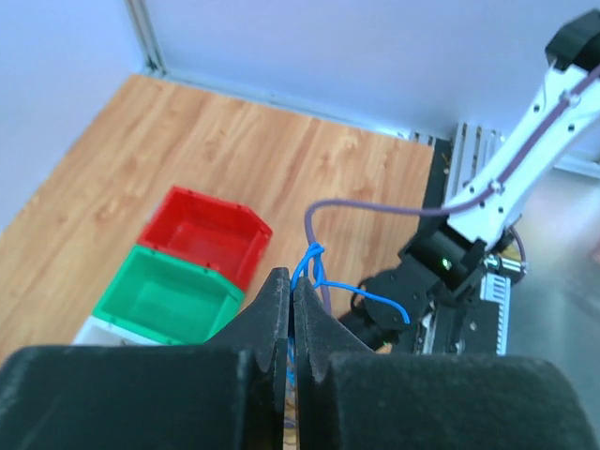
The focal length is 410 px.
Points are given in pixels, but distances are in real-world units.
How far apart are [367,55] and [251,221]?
0.418 metres

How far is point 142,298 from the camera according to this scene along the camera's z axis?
651 mm

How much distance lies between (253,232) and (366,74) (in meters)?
0.419

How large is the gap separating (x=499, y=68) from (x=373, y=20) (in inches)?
9.79

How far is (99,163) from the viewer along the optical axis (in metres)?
0.797

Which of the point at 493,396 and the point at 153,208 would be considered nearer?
the point at 493,396

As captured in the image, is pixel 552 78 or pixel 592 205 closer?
pixel 552 78

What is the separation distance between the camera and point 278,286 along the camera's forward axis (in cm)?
12.3

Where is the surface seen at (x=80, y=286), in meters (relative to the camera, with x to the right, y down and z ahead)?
(-0.366, 0.102, 0.662)

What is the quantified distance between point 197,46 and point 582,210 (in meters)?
0.866

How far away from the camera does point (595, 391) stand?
59.2 cm

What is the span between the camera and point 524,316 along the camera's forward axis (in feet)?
2.133

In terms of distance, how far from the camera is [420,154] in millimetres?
826

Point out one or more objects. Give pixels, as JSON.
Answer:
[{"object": "blue cable", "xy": [317, 256]}]

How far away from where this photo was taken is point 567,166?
81.1cm

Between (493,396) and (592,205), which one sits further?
(592,205)

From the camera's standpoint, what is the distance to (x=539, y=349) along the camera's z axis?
24.51 inches

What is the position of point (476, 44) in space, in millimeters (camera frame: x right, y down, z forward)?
(315, -322, 726)
